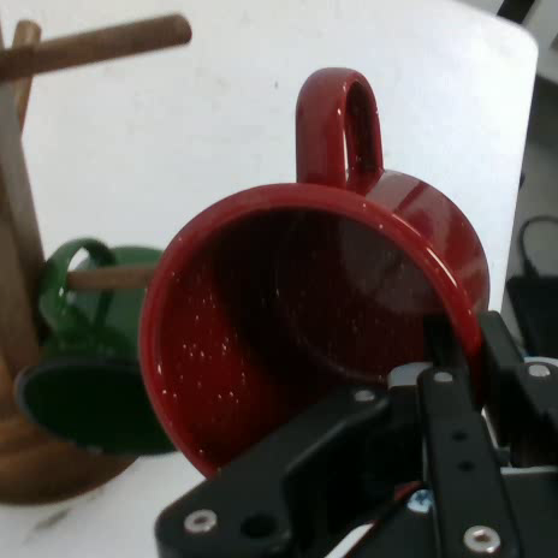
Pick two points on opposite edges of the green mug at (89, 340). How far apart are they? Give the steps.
Physical size ~ 10.6 cm
Opposite edges: (83, 238), (96, 451)
Size in the image = sqrt((96 - 83)**2 + (451 - 238)**2) = 213 px
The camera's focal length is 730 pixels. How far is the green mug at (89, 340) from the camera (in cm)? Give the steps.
Distance = focal length * physical size / size in the image = 730 * 10.6 / 213 = 36.3 cm
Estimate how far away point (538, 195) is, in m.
1.496
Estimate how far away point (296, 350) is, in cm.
25.3
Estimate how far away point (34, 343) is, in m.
0.338
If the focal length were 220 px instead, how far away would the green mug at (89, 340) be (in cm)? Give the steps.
Distance = focal length * physical size / size in the image = 220 * 10.6 / 213 = 10.9 cm
